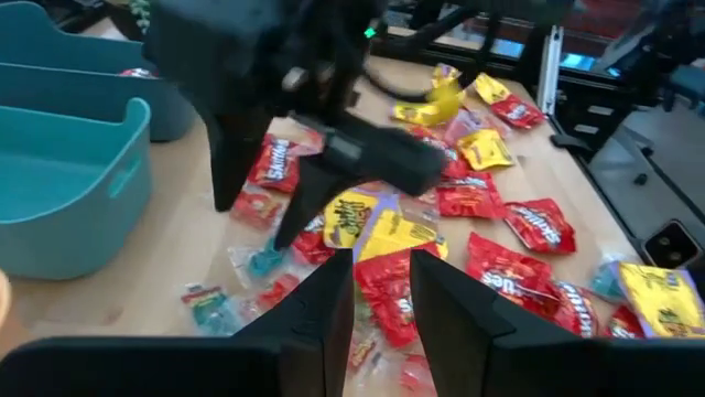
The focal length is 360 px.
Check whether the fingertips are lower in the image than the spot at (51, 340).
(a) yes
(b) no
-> (b)
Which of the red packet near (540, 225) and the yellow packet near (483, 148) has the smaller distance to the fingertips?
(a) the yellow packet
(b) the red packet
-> (b)
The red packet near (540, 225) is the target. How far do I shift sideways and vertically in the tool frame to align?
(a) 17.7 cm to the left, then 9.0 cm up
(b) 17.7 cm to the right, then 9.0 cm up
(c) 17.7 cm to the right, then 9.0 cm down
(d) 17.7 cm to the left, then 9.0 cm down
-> (c)
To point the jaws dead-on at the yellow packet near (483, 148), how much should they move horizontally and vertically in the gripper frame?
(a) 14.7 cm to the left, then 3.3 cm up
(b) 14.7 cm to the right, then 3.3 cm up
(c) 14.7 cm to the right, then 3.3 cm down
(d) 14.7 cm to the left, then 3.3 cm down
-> (c)
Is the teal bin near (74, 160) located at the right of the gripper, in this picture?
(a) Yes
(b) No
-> (b)
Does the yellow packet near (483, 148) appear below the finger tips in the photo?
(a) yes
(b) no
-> (b)
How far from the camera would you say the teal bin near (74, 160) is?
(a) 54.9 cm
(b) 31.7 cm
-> (b)
